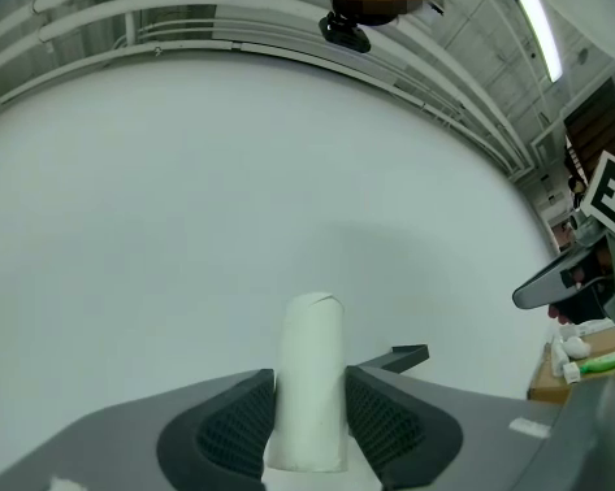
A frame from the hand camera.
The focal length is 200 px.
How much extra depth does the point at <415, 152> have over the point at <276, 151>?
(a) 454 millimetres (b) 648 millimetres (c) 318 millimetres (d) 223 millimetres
(c)

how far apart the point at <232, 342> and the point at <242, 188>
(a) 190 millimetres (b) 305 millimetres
(b)

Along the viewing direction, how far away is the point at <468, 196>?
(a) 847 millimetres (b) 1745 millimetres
(a)

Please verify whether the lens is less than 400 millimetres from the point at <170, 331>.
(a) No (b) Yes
(b)

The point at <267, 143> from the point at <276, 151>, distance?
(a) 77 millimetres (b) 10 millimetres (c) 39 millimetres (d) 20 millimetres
(c)

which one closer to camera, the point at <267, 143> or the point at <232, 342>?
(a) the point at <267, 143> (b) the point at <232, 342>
(b)

